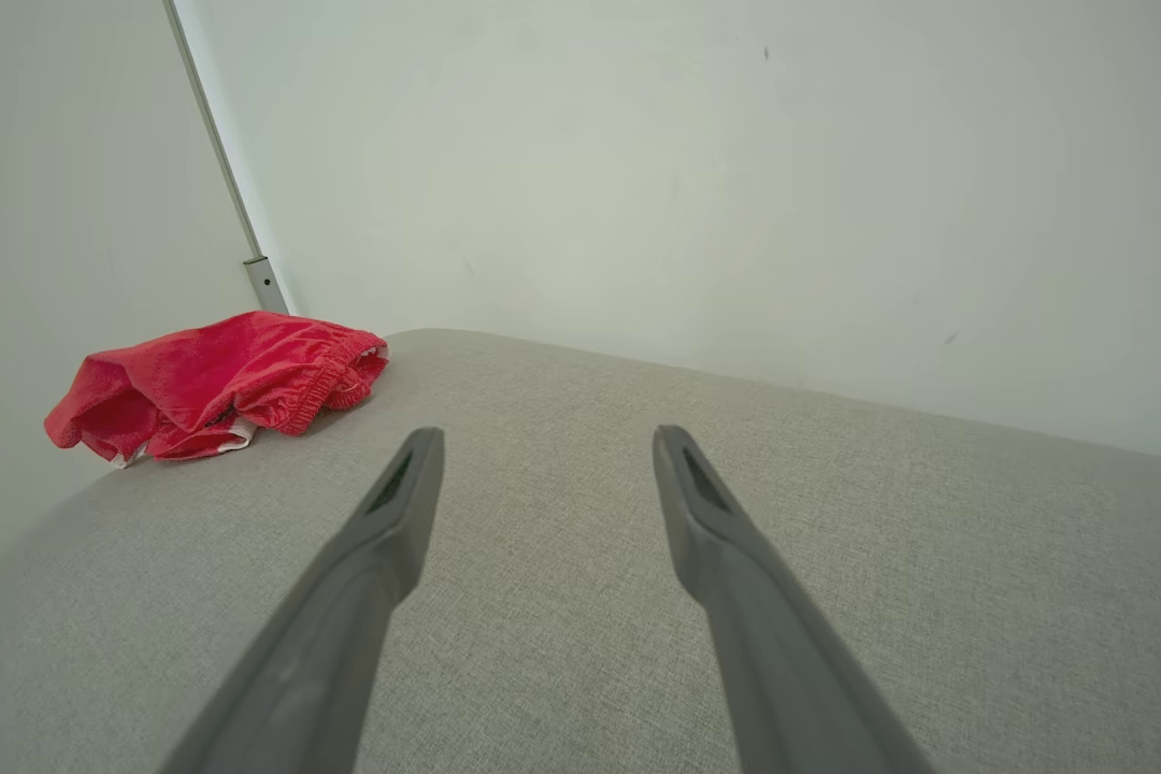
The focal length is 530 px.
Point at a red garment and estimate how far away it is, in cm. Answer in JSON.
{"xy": [270, 367], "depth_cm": 40.9}
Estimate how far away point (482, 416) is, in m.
0.39
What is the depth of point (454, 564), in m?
0.27
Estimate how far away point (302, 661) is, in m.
0.06
